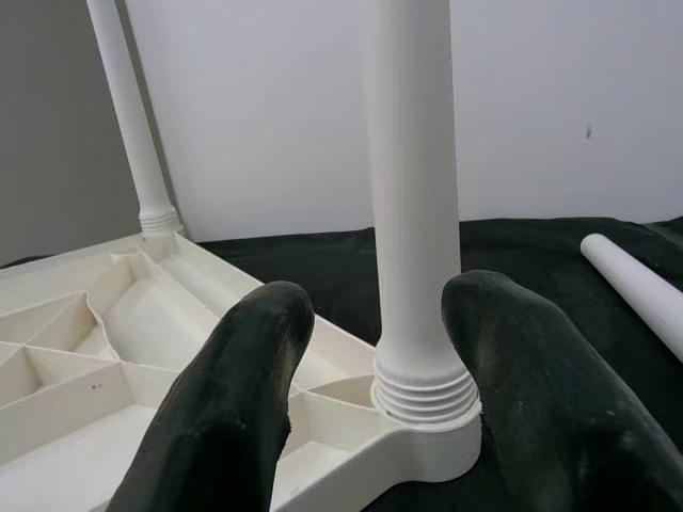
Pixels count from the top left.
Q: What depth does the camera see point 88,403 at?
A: Estimated at 23.9 centimetres.
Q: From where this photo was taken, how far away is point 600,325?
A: Point 600,325 sits about 28.2 centimetres away.
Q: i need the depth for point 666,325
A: Somewhere near 24.5 centimetres.
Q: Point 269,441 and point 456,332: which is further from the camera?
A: Farther: point 456,332
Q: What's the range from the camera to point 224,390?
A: I'd estimate 6.1 centimetres.
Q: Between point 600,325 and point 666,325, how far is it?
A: About 4.1 centimetres apart.
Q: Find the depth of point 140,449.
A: The depth is 6.1 centimetres.
